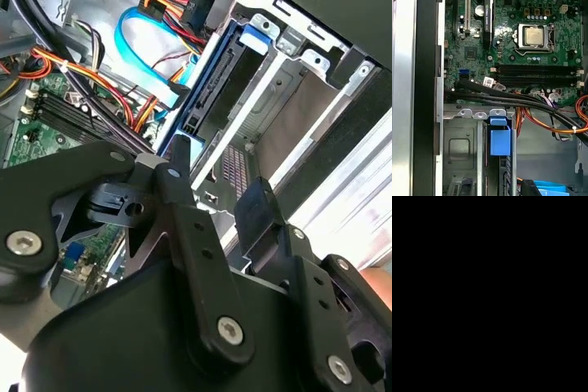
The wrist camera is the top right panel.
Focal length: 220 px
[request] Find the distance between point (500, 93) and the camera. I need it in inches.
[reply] Approximately 11.6 in.
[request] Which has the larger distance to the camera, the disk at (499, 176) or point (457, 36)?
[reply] Looks like point (457, 36).
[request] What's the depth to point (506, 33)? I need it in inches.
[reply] Roughly 14.8 in.
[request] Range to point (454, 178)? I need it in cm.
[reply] Point (454, 178) sits about 36.2 cm away.
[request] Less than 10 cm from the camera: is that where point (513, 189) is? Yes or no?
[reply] No.
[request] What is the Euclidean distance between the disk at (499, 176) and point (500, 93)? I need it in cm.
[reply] My estimate is 11.3 cm.
